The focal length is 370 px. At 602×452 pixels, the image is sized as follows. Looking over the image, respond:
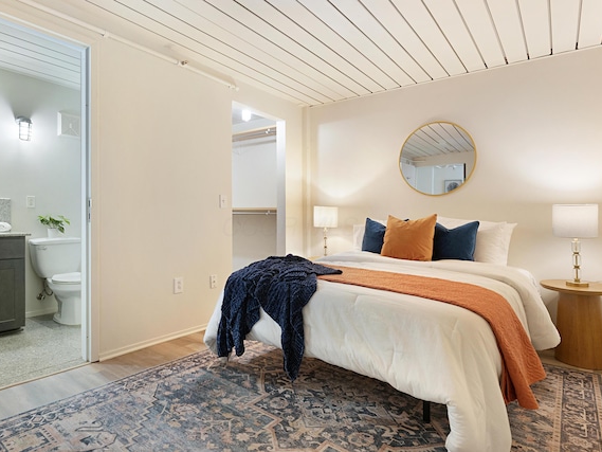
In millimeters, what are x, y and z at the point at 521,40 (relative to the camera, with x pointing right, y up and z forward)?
(1616, 1363, 2789)

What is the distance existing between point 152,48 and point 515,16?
2563 mm

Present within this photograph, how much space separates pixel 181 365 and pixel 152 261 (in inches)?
33.5

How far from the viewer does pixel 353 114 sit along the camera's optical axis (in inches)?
163

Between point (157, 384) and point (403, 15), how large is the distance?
9.10ft

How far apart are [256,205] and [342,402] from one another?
348 cm

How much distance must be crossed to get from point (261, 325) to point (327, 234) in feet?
7.39

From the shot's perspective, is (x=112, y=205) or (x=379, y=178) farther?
(x=379, y=178)

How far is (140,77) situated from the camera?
275 centimetres

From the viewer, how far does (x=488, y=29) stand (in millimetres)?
2623

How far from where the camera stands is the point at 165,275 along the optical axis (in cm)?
297

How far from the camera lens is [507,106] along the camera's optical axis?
3249mm

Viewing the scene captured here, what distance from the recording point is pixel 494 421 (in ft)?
4.92

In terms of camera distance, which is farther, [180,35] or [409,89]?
[409,89]

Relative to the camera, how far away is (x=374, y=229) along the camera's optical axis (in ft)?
11.1

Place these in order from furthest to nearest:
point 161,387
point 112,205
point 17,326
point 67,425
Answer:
point 17,326
point 112,205
point 161,387
point 67,425

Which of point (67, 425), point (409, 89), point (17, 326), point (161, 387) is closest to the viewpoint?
point (67, 425)

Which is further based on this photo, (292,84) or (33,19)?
(292,84)

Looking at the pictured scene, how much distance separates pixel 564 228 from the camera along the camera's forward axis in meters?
2.66

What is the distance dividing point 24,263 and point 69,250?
0.43 meters

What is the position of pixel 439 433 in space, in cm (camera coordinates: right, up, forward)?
(64, -95, 173)

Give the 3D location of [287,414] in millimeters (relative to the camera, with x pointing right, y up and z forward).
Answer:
(-71, -948, 1873)

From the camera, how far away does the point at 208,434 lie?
169cm
